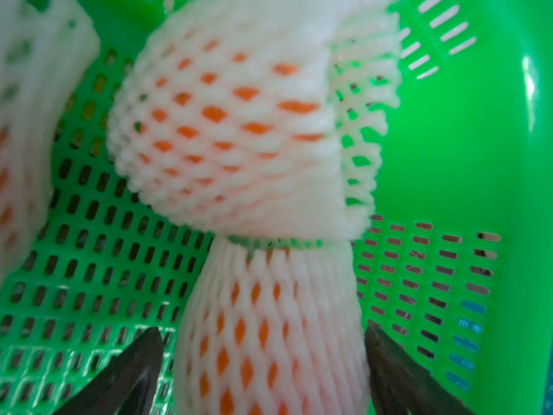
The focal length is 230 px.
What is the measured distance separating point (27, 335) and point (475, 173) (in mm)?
195

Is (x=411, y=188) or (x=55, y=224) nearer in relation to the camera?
(x=55, y=224)

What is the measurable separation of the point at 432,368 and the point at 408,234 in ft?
0.184

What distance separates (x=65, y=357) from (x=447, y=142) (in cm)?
18.5

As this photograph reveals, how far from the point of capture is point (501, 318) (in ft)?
0.321

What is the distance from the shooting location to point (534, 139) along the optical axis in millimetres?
94

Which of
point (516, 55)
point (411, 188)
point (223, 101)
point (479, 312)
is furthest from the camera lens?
point (411, 188)

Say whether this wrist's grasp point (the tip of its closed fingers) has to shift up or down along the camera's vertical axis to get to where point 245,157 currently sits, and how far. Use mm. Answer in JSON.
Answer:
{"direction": "up", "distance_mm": 61}

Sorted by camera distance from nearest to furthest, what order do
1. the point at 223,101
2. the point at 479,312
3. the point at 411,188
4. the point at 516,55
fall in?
1. the point at 223,101
2. the point at 516,55
3. the point at 479,312
4. the point at 411,188

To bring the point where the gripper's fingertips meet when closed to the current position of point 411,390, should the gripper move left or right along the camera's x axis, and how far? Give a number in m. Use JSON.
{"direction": "right", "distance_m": 0.044}

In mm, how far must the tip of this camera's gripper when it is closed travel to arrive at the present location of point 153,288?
56

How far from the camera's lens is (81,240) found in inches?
3.65

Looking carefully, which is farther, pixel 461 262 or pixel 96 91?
pixel 461 262

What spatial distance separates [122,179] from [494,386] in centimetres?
16.6

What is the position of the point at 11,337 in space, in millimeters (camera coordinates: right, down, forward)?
(-99, 45, 80)

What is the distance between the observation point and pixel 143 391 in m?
0.081

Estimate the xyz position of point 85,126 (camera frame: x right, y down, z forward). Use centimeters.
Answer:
(-7.6, -3.0, 8.7)

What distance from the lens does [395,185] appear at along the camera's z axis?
0.132 meters

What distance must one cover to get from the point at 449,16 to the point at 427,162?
0.058m

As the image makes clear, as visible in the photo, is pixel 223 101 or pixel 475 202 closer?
pixel 223 101

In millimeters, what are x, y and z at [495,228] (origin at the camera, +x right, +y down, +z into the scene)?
(93, 8, 106)

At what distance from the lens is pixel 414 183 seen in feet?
0.413

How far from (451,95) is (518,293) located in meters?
0.077

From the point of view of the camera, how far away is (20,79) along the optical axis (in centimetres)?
4.5

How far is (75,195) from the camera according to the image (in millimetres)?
88

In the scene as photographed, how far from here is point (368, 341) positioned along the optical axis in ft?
0.289

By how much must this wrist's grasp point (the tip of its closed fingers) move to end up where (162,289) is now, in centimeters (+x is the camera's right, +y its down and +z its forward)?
(-4.8, -1.3, 1.3)
